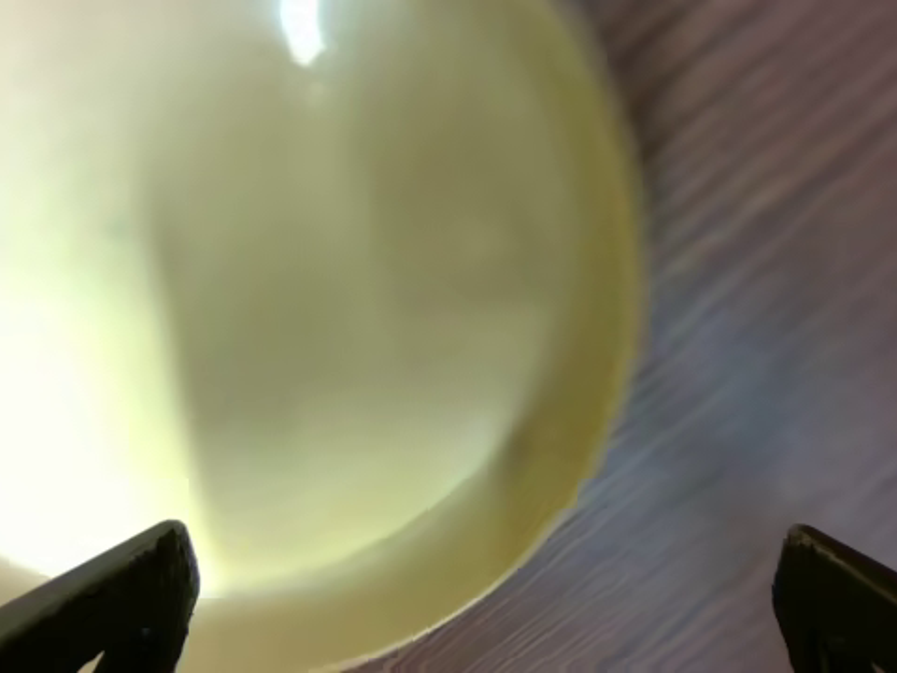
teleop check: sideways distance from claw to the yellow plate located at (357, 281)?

left 28 millimeters

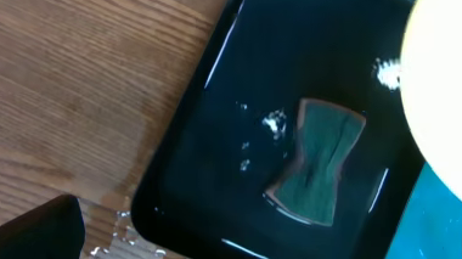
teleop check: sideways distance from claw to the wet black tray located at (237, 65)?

left 30 millimeters

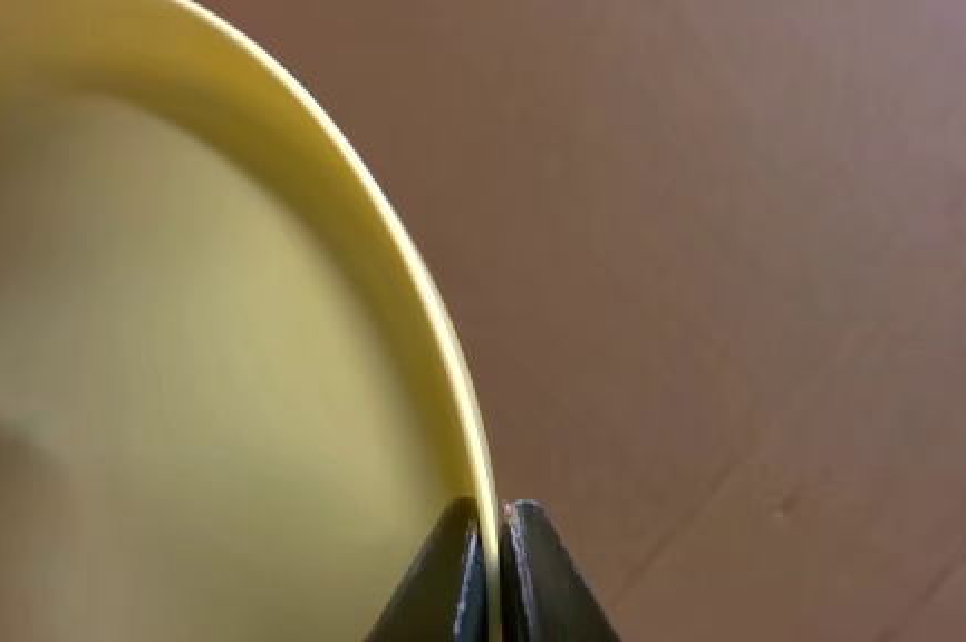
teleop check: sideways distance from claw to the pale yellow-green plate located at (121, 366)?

left 66 millimeters

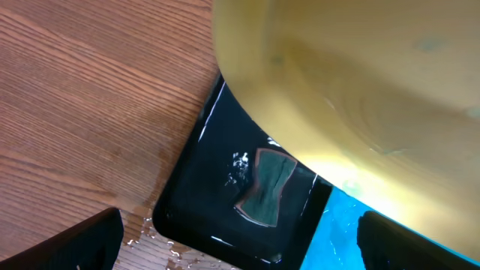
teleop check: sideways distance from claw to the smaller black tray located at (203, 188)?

left 48 millimeters

